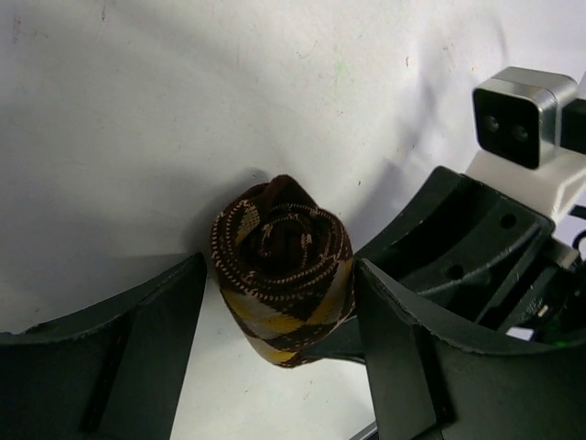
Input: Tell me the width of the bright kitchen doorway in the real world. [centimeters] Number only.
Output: not in the image
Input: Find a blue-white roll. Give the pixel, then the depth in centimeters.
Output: not in frame
